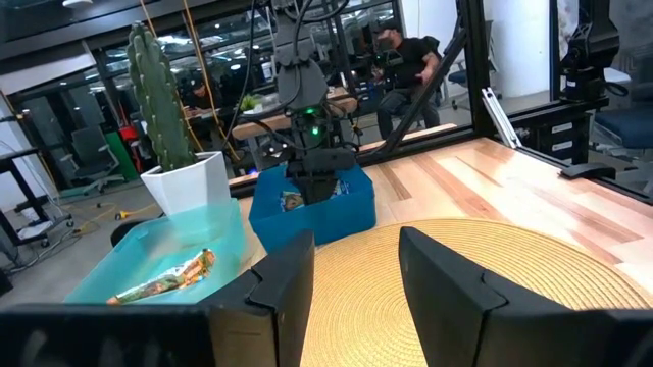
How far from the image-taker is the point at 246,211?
68.6 cm

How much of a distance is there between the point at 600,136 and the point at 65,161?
5.081m

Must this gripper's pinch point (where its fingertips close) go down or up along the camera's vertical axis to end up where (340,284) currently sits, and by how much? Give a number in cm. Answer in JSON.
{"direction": "down", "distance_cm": 9.4}

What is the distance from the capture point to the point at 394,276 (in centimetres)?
37.3

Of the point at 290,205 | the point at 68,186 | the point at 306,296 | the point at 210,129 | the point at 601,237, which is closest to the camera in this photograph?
the point at 306,296

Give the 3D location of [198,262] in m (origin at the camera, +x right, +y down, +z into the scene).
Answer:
(-0.175, 0.101, 0.440)

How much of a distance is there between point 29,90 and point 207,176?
460.7cm

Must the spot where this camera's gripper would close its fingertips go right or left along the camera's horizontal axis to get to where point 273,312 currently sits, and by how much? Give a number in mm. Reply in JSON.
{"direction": "left", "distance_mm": 20}

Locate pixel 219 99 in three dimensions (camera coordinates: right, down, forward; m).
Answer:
(-1.277, -1.024, 3.846)

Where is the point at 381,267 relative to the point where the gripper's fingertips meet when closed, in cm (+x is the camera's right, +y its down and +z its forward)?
(5.2, 7.7, 28.6)

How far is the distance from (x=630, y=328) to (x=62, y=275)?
126.45 inches

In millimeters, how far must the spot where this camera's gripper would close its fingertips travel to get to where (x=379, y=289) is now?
269

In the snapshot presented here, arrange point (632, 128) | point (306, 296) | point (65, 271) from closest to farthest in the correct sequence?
1. point (306, 296)
2. point (632, 128)
3. point (65, 271)

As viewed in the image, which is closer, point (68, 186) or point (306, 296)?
point (306, 296)

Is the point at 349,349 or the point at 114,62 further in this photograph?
the point at 114,62

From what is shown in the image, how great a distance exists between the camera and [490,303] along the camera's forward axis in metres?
0.060

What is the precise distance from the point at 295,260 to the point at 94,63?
4.753 metres

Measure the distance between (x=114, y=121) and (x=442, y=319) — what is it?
4759 mm

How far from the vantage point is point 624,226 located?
358 millimetres

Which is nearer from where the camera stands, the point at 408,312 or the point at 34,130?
the point at 408,312

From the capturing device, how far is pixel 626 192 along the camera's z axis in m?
0.415

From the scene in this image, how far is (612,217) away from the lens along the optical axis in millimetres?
376

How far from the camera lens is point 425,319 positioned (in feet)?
0.277

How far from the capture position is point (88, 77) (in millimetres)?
3772

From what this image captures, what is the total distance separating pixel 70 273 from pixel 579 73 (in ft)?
10.239

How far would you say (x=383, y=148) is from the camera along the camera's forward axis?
29.49 inches

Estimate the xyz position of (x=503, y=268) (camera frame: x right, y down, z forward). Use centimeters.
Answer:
(18.1, 8.5, 34.1)
